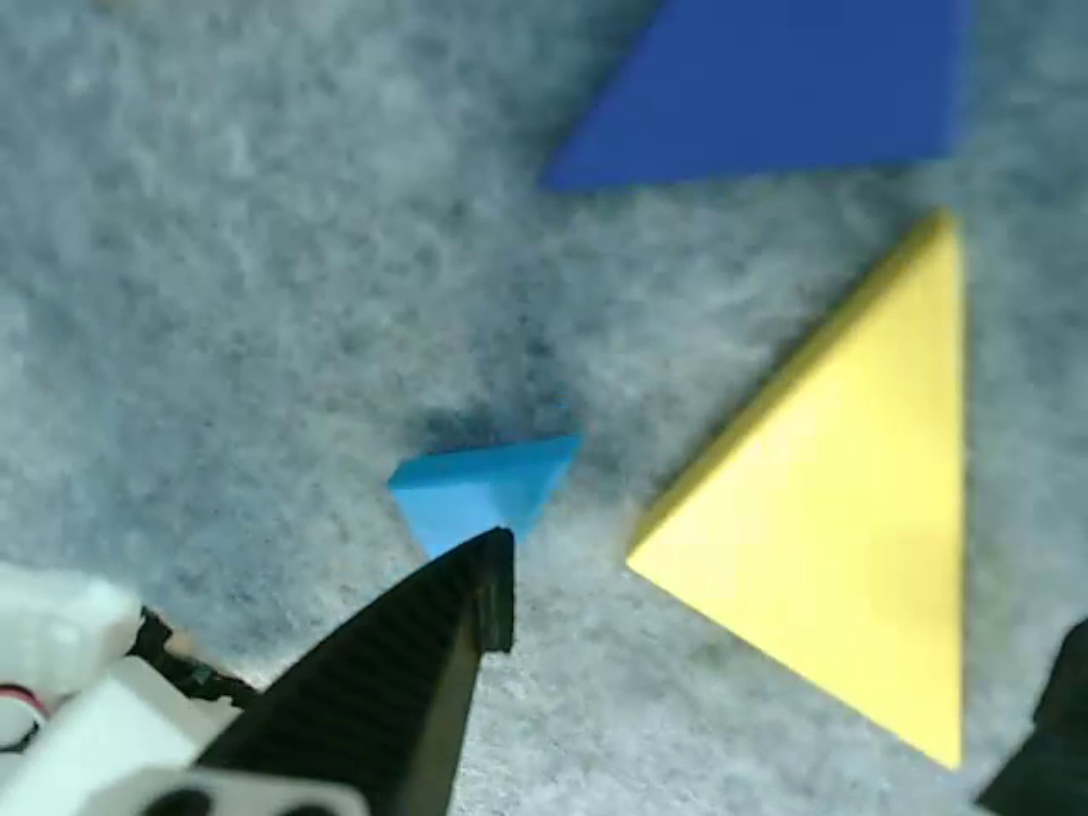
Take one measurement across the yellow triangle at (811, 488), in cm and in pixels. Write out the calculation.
Actual size ≈ 4.1 cm
Endpoints: (671, 488), (965, 490)
Size in pixels = √((965 - 671)² + (490 - 488)²) = 294 px
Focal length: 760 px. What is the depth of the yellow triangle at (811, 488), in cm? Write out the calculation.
Depth = focal length · actual size / size in pixels = 760 · 4.1 / 294 = 10.6 cm
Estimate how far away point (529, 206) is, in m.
0.10
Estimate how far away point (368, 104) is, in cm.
10.3
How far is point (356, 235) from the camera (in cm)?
11.4
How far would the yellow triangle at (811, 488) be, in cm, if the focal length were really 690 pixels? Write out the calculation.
Depth = focal length · actual size / size in pixels = 690 · 4.1 / 294 = 9.6 cm
